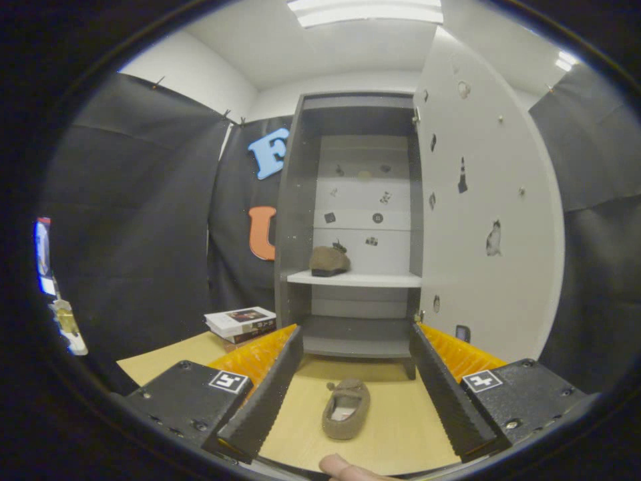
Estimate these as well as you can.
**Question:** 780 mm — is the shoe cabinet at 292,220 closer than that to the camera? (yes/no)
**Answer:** Yes

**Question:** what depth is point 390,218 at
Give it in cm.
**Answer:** 72.0 cm

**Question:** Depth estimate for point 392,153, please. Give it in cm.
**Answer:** 73.5 cm

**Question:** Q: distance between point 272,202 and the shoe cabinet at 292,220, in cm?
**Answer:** 53.3 cm

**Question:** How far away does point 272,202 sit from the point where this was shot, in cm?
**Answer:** 106.1 cm

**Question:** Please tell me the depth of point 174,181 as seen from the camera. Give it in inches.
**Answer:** 34.5 in

